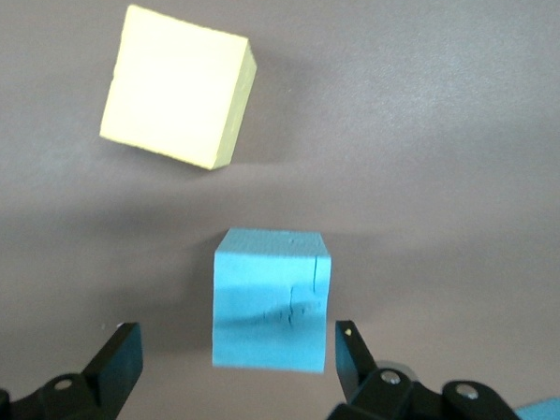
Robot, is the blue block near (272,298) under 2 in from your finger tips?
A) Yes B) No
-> A)
